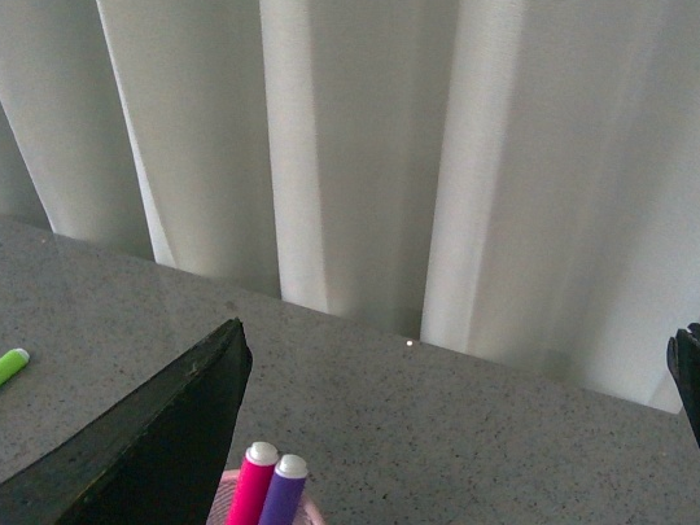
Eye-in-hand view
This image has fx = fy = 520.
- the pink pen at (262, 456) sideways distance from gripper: left by 74 mm
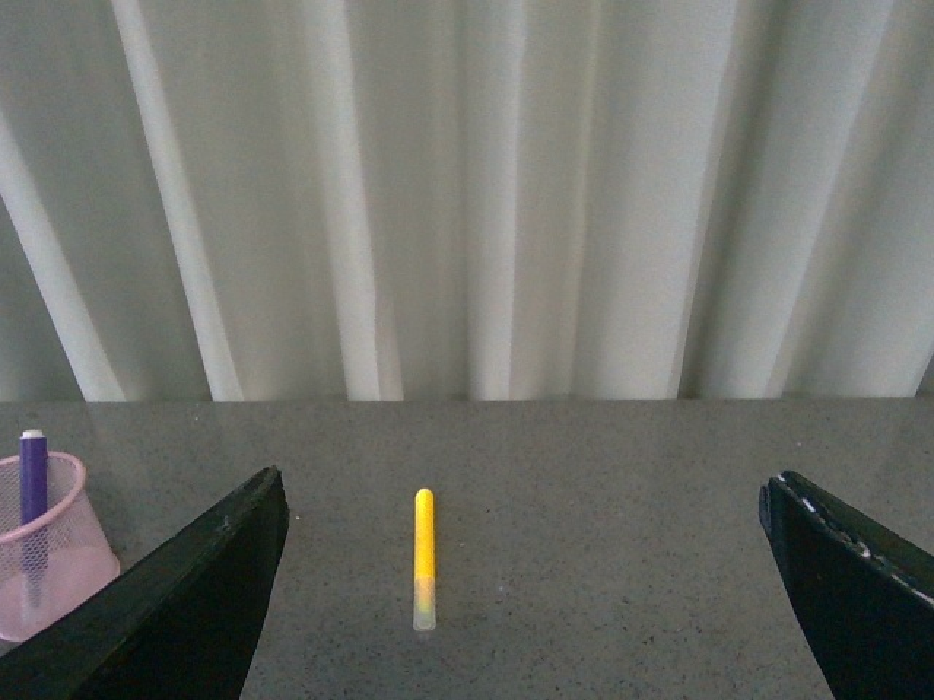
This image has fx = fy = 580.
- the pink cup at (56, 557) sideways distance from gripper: left by 274 mm
